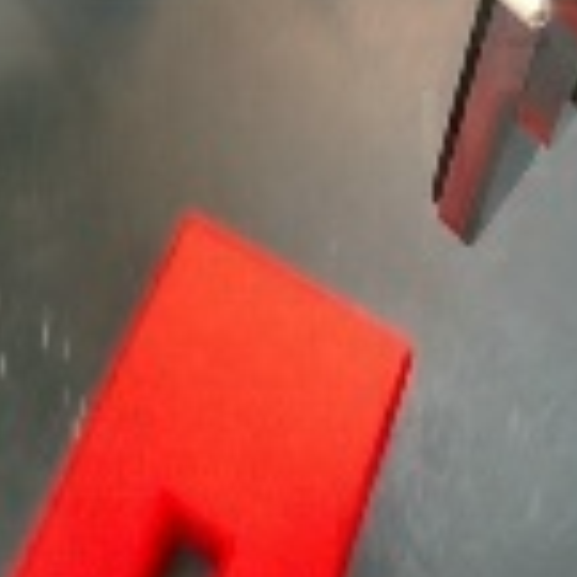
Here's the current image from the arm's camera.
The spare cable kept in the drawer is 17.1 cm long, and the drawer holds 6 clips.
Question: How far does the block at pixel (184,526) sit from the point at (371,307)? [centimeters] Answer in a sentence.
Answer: The point at (371,307) and the block at pixel (184,526) sit about 7.1 centimeters from each other.

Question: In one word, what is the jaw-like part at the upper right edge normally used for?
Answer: Gripping

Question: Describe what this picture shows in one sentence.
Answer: A bright red piece with a notch or hole in it lies on a scuffed grey surface, with the tip of a gripper finger at the upper right.

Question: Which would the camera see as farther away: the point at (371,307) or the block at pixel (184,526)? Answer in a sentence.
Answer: As for the point at (371,307) and the block at pixel (184,526), the farther away is the point at (371,307).

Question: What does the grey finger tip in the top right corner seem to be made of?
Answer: Possibly metal, as it looks shiny

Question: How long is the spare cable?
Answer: 17.1 cm

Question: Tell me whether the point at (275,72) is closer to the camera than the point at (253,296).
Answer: no

